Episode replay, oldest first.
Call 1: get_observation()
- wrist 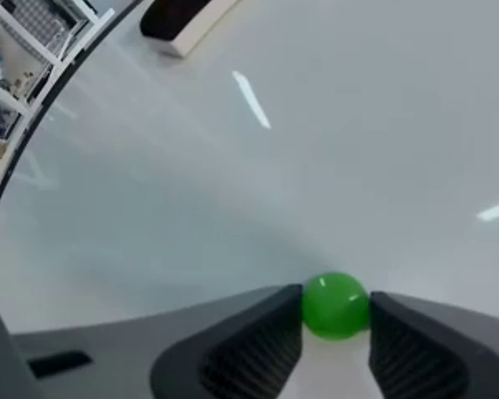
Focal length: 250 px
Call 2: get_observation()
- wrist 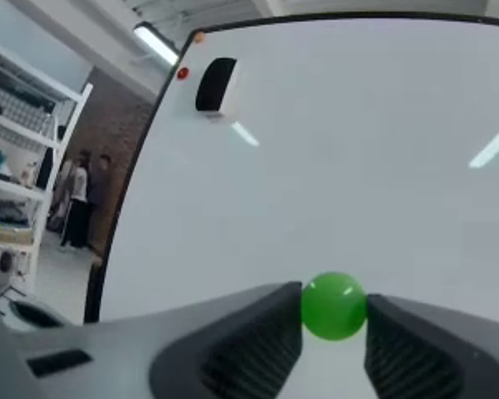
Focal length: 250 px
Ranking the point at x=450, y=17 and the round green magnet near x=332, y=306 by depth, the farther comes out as the point at x=450, y=17.
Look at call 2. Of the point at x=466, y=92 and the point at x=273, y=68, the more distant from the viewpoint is the point at x=273, y=68.
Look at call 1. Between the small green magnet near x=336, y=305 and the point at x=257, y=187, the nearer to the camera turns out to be the small green magnet near x=336, y=305.
